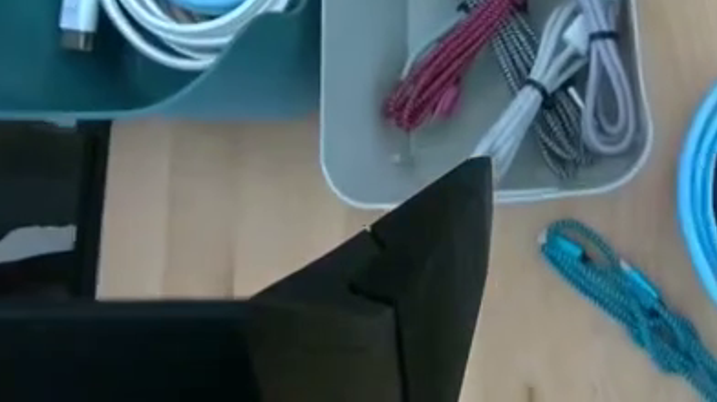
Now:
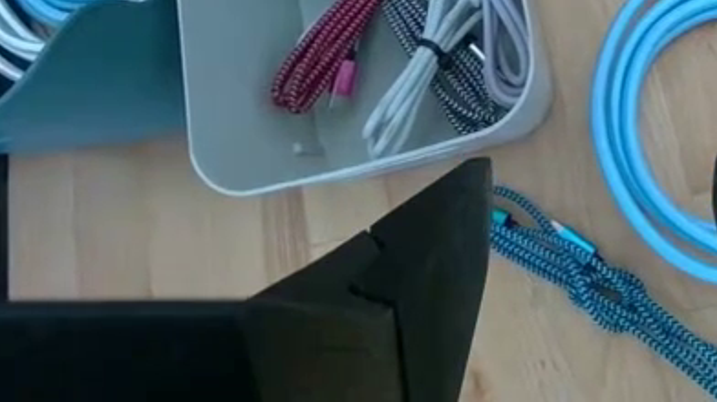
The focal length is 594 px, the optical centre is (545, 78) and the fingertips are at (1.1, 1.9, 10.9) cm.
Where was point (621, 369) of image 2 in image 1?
out of view
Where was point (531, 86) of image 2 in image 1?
[628, 143]
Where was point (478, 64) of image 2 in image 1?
[574, 108]
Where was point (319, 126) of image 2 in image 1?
[412, 138]
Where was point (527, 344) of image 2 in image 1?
[582, 369]
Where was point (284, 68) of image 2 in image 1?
[401, 85]
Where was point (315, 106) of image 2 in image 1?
[421, 124]
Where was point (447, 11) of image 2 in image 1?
[555, 56]
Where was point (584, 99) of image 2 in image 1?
[672, 158]
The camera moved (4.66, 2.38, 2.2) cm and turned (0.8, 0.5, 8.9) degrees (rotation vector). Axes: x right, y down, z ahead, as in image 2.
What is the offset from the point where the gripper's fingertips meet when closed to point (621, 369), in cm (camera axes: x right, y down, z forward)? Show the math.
Match in image 1: out of view, so can't triangulate
Depth ≈ 25.4 cm
Right of the camera = (x - centre x) × depth / focal length = (621 - 545) × 25.4 / 594 = 3.2 cm
Down from the camera = (y - centre y) × depth / focal length = (369 - 78) × 25.4 / 594 = 12.4 cm
From the fingertips = (right, down, depth) - fingertips = (3.2, 12.4, 25.4) - (1.1, 1.9, 10.9) = (2.1, 10.5, 14.5) cm
Between the fingers? no
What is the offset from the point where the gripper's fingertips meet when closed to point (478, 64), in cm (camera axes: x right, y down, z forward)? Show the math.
Match in image 1: (574, 108)
Lens distortion: small
Corrected for the turn = (574, 108) rotated by (-0.8, -0.5, -8.9) degrees = (574, 112)
Parallax in x = 574 - 478 = 96 px
Pixels from centre = 574 - 545 = 29 px
Depth = (focal length × move right - pixels from centre × move ahead) / parallax = (594 × 4.66 - 29 × 2.2) / 96 = (2768.04 - 63.8) / 96 = 2704.24 / 96 = 28.2 cm
Right of the camera = (x - centre x) × depth / focal length = (478 - 545) × 28.2 / 594 = -3.2 cm
Down from the camera = (y - centre y) × depth / focal length = (64 - 78) × 28.2 / 594 = -0.7 cm
From the fingertips = (right, down, depth) - fingertips = (-3.2, -0.7, 28.2) - (1.1, 1.9, 10.9) = (-4.3, -2.6, 17.3) cm
Between the fingers? no
